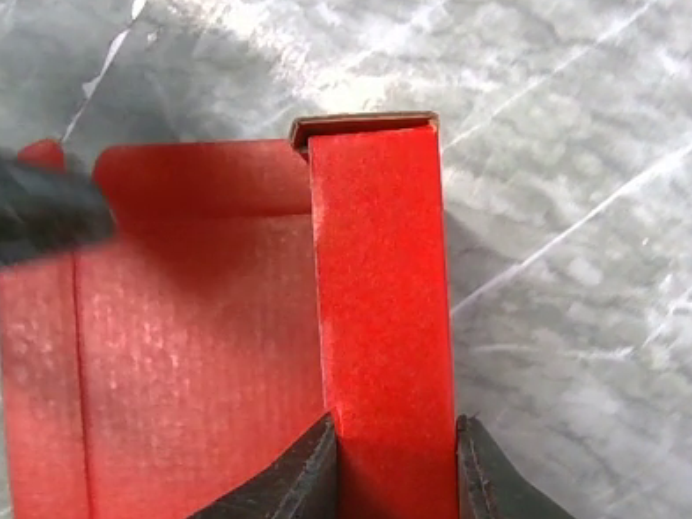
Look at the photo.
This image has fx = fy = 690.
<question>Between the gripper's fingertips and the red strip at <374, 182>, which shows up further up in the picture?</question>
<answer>The red strip at <374, 182>.</answer>
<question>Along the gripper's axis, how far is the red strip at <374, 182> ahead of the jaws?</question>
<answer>About 0.7 inches.</answer>
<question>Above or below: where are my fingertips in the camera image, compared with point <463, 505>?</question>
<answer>Above.</answer>
